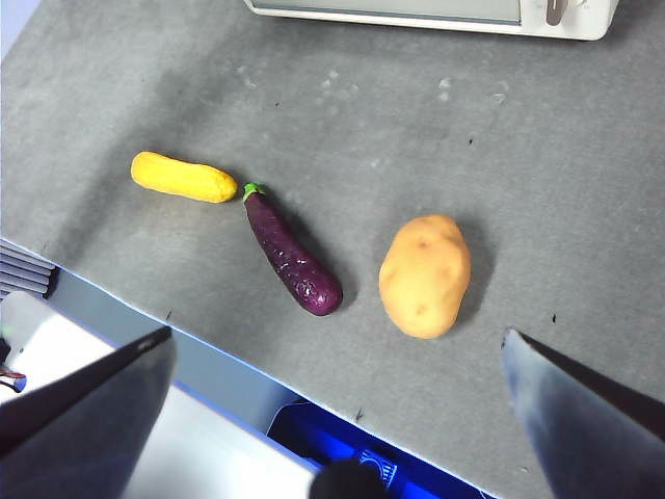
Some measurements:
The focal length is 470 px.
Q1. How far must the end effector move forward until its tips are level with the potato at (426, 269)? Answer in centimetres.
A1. Approximately 18.1 centimetres.

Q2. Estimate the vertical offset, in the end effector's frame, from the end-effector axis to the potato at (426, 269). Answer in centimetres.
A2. 5.9 centimetres down.

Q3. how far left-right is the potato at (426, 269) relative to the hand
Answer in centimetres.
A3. 6.0 centimetres right.

